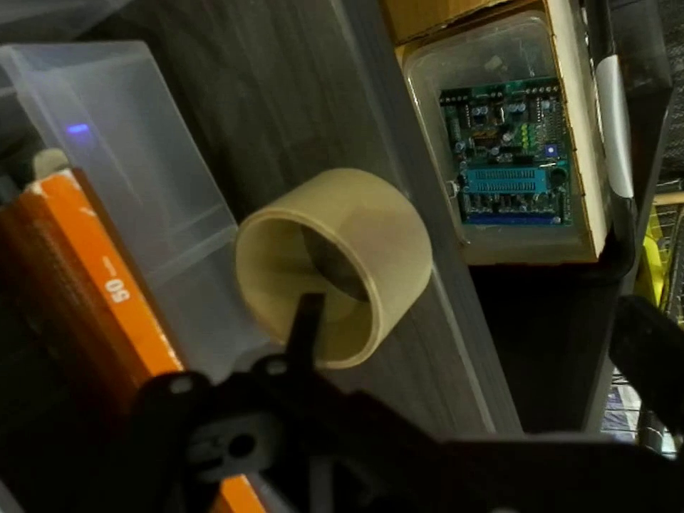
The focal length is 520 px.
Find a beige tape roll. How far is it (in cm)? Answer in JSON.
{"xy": [335, 241], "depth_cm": 16.3}
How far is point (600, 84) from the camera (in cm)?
38.6
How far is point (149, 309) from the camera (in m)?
0.17
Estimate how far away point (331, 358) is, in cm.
19.5
